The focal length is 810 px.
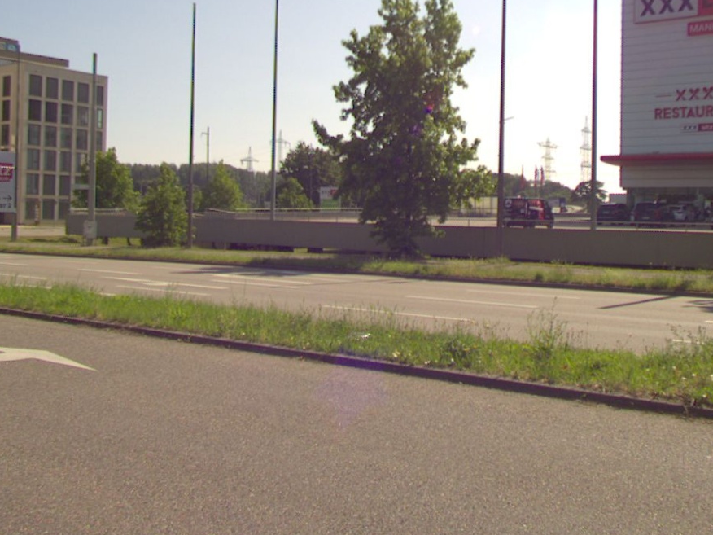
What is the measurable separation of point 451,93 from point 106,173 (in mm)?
46485

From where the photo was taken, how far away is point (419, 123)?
29921mm

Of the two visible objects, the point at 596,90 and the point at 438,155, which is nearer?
the point at 438,155

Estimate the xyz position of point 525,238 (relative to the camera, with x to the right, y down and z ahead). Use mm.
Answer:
(6976, -1156, 33439)

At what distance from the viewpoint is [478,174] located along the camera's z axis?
96.5ft

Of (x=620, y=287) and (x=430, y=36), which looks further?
(x=430, y=36)

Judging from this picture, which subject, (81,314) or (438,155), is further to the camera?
(438,155)

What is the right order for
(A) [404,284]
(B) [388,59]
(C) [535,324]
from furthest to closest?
(B) [388,59] → (A) [404,284] → (C) [535,324]

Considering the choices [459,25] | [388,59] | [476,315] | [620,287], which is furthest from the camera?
[459,25]

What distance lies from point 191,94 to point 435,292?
74.1 feet

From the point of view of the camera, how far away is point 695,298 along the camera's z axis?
1856 centimetres

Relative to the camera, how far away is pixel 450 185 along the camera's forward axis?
3020 cm

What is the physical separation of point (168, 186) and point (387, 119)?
46.8 ft

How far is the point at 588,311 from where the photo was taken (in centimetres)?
1457

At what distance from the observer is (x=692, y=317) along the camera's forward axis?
13.7m

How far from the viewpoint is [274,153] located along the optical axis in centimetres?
4252

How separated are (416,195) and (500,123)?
492cm

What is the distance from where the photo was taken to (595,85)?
31940mm

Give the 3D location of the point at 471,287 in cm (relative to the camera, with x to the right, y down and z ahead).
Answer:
(298, 50, 2105)

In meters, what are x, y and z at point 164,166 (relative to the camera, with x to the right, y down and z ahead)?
(-9.68, -4.96, 40.74)

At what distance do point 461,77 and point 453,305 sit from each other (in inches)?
700

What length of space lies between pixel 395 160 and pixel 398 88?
9.52 feet

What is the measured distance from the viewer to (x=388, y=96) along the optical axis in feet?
93.0
